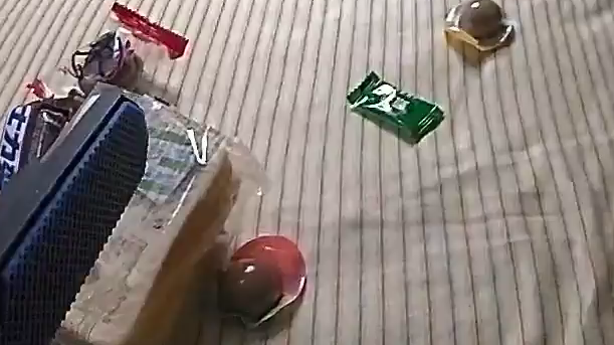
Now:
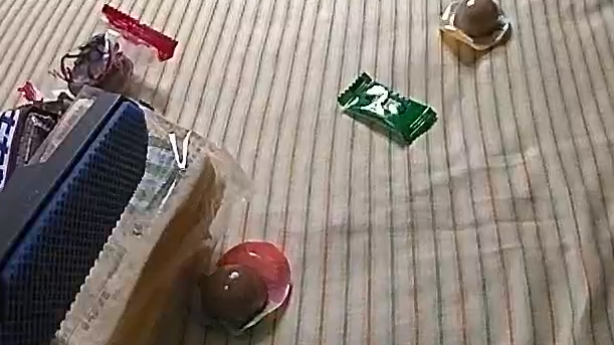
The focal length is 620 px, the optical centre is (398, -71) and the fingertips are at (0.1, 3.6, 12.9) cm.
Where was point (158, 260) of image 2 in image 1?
[178, 253]
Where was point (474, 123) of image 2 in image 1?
[481, 121]
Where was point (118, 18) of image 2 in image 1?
[127, 16]
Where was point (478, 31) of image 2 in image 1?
[483, 33]
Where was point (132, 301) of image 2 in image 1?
[152, 294]
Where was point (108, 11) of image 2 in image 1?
[117, 9]
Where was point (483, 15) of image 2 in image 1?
[487, 17]
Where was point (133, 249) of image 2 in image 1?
[153, 243]
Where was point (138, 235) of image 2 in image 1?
[158, 229]
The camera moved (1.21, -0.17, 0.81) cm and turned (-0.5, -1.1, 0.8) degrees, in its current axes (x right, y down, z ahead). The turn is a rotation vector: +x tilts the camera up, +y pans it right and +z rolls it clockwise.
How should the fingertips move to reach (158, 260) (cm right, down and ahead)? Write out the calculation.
In image 1: (178, 253)
Lens distortion: too large to triangulate
Estimated depth ≈ 19.4 cm
Right of the camera ≈ -8.9 cm
Down from the camera ≈ 12.3 cm
Offset = (right, down, depth) - fingertips = (-8.9, 12.3, 19.4) - (0.1, 3.6, 12.9) = (-9.0, 8.7, 6.5) cm
Between the fingers? no
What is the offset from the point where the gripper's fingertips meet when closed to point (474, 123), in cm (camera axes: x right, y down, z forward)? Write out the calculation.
In image 1: (481, 121)
Lens distortion: small
With the camera's turn undone = (481, 121) rotated by (0.5, 1.1, -0.8) degrees = (496, 114)
Parallax in x = 496 - 474 = 22 px
Pixels from centre = 496 - 398 = 98 px
Depth = (focal length · move right - pixels from centre · move ahead) / parallax = (620 · 1.21 - 98 · 0.81) / 22 = (750.2 - 79.38) / 22 = 670.82 / 22 = 30.5 cm
Right of the camera ≈ 3.9 cm
Down from the camera ≈ 9.9 cm
Offset = (right, down, depth) - fingertips = (3.9, 9.9, 30.5) - (0.1, 3.6, 12.9) = (3.8, 6.3, 17.6) cm
Between the fingers? no
